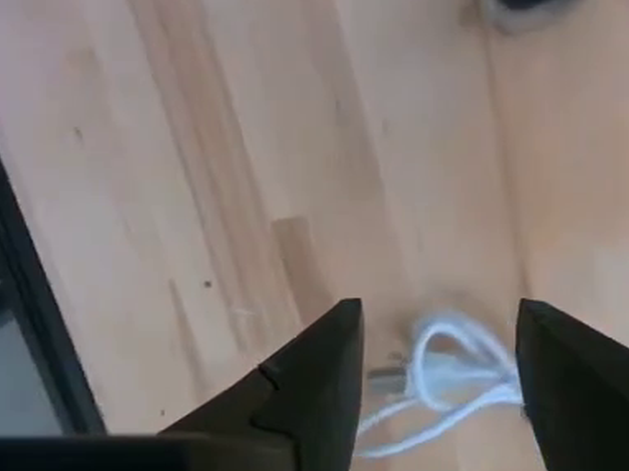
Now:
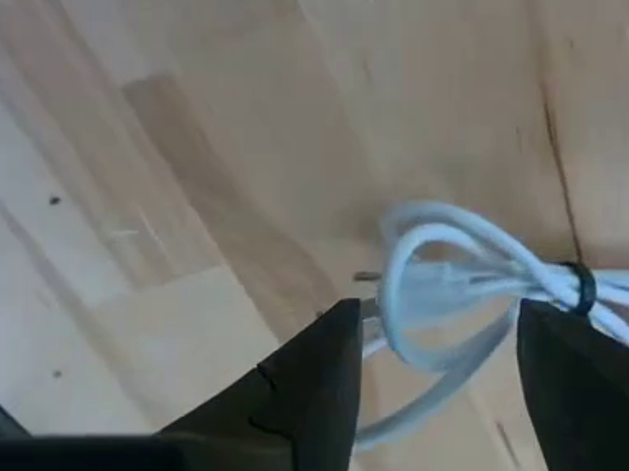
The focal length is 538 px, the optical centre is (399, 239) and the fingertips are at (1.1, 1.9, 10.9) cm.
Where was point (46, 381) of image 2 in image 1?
[152, 416]
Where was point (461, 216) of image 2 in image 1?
[464, 321]
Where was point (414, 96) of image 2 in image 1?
[443, 249]
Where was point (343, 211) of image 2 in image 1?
[391, 315]
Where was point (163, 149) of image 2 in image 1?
[286, 262]
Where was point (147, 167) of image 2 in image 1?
[273, 272]
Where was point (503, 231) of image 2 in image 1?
[491, 342]
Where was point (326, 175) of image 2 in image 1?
[385, 290]
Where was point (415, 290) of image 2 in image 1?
[431, 366]
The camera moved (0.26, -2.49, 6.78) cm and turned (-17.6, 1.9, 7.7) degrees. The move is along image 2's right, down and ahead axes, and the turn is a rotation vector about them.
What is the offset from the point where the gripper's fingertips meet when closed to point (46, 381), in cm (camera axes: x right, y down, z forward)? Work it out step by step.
Same point in image 1: (152, 416)
Lens distortion: small
With the camera's turn undone = (152, 416) rotated by (17.6, -1.9, -7.7) degrees = (160, 277)
Parallax in x = 160 - 46 = 114 px
Pixels from centre = 160 - 399 = -239 px
Depth = (focal length * move right - pixels from centre * move ahead) / parallax = (538 * 0.26 - (-239) * 6.78) / 114 = (139.88 - (-1620.42)) / 114 = 1760.3 / 114 = 15.4 cm
Right of the camera = (x - centre x) * depth / focal length = (46 - 399) * 15.4 / 538 = -10.1 cm
Down from the camera = (y - centre y) * depth / focal length = (381 - 239) * 15.4 / 538 = 4.1 cm
Offset = (right, down, depth) - fingertips = (-10.1, 4.1, 15.4) - (1.1, 1.9, 10.9) = (-11.2, 2.2, 4.5) cm
Would closing now pinch that exact spot? no
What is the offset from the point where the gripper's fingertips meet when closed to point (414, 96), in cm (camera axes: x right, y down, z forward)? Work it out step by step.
Same point in image 1: (443, 249)
Lens distortion: small
With the camera's turn undone = (443, 249) rotated by (17.6, -1.9, -7.7) degrees = (416, 75)
Parallax in y = 75 - 96 = -21 px
Pixels from centre = 75 - 239 = -164 px
Depth = (focal length * move down - pixels from centre * move ahead) / parallax = (538 * (-2.49) - (-164) * 6.78) / (-21) = (-1339.62 - (-1111.92)) / (-21) = -227.7 / (-21) = 10.8 cm
Right of the camera = (x - centre x) * depth / focal length = (414 - 399) * 10.8 / 538 = 0.3 cm
Down from the camera = (y - centre y) * depth / focal length = (96 - 239) * 10.8 / 538 = -2.9 cm
Offset = (right, down, depth) - fingertips = (0.3, -2.9, 10.8) - (1.1, 1.9, 10.9) = (-0.8, -4.8, -0.1) cm
Would closing now pinch that exact spot? no
